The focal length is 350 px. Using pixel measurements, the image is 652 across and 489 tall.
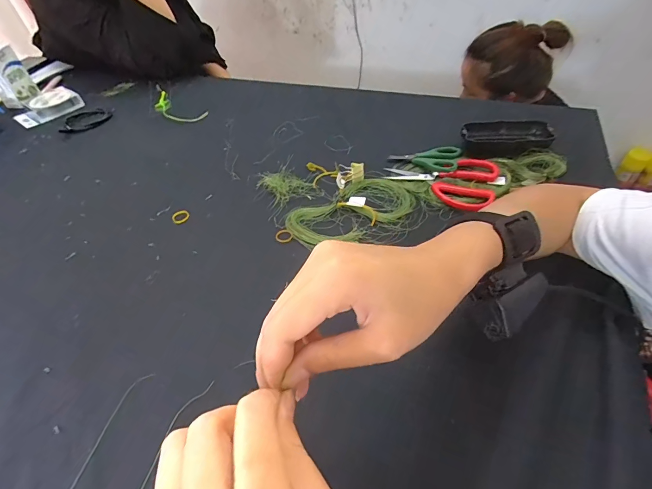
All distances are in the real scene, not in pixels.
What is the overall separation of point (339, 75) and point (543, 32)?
72.1 centimetres

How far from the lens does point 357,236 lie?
15.48 inches

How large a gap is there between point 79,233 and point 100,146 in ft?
0.69

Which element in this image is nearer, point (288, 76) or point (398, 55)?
point (398, 55)

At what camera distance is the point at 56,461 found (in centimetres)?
26.6

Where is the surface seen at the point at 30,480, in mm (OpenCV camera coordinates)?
(-217, 173, 258)

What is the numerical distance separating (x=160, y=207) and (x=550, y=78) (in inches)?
39.63

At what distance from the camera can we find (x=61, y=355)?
0.33m

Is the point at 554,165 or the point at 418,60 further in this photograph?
the point at 418,60

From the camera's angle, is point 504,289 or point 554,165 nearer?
point 504,289

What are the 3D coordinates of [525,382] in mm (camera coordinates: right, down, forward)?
(174, 120, 305)

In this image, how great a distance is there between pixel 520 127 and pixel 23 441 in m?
0.62

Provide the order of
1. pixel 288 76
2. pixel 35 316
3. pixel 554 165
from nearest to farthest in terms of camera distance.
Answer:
pixel 35 316, pixel 554 165, pixel 288 76

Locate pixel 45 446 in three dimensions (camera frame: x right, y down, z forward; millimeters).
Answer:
(-219, 158, 273)

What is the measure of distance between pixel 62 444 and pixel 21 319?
15.2cm

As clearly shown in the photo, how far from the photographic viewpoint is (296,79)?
139.6cm

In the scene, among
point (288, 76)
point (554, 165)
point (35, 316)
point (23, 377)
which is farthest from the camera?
point (288, 76)

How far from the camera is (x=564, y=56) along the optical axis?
86.4 cm

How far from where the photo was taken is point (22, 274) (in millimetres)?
396

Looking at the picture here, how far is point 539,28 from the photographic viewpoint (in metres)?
0.72

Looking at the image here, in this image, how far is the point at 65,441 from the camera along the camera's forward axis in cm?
27.5

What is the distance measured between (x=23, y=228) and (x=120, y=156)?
16.9cm

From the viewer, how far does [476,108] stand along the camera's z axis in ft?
1.80
